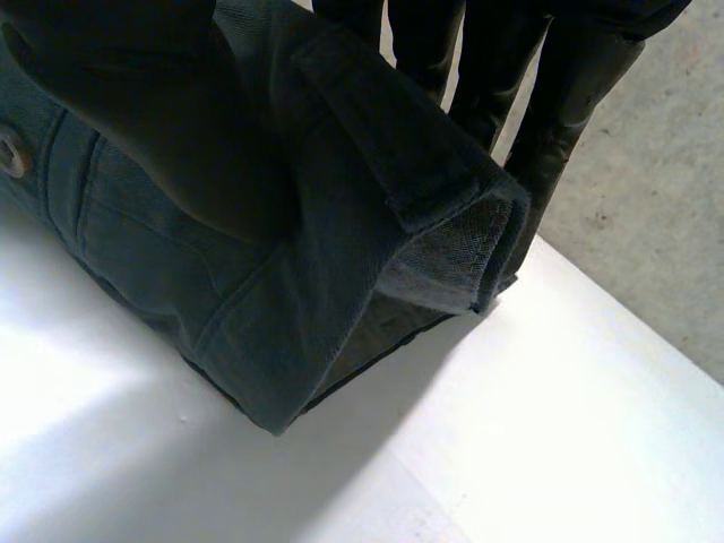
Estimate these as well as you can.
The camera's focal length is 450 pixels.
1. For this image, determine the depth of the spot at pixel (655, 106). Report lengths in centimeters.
57.2 centimeters or so.
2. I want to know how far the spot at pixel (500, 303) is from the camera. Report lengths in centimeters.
I'd say 41.7 centimeters.
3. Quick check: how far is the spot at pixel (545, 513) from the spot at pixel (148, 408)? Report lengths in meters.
My estimate is 0.211 meters.
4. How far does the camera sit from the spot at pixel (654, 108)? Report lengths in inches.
It's roughly 22.5 inches from the lens.
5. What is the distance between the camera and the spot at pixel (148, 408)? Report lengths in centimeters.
Looks like 18.4 centimeters.
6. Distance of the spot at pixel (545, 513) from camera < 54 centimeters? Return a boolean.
True
